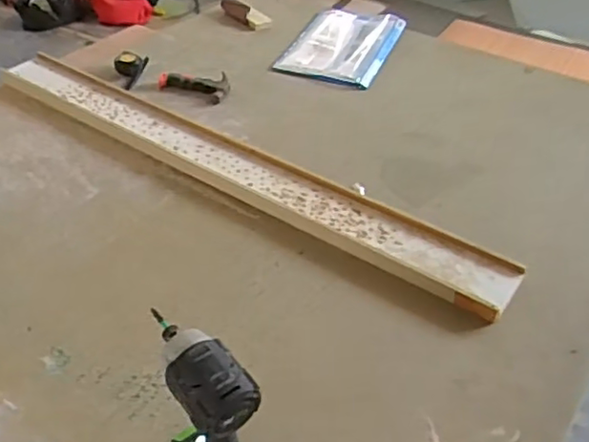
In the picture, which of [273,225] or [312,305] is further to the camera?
[273,225]

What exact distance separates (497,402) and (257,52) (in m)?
0.985

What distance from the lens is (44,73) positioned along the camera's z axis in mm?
1354

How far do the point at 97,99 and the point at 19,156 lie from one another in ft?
0.689

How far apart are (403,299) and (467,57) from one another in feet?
2.580

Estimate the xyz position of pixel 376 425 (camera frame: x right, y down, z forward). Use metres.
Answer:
(0.104, 0.259, 0.802)

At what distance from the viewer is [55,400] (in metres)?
0.808

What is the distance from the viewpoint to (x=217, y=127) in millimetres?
1257

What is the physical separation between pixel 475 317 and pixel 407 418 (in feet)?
0.639

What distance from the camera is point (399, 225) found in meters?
1.040

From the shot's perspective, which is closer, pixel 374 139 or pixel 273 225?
pixel 273 225

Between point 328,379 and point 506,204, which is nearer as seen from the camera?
point 328,379

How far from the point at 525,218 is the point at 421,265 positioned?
0.260 m

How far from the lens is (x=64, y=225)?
1048 mm

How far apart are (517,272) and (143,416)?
22.70 inches

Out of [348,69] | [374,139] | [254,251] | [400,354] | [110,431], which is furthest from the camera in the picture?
[348,69]

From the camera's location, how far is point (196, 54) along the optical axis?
4.736ft

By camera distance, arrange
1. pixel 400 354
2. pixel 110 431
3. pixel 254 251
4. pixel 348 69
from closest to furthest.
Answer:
pixel 110 431 < pixel 400 354 < pixel 254 251 < pixel 348 69

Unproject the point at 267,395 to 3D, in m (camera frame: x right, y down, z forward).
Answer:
(-0.035, 0.229, 0.830)

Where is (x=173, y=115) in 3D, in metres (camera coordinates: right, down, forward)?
(-0.244, -0.212, 1.275)

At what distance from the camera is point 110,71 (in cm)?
138.8

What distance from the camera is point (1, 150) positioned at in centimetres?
118.4

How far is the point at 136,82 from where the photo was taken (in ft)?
4.502
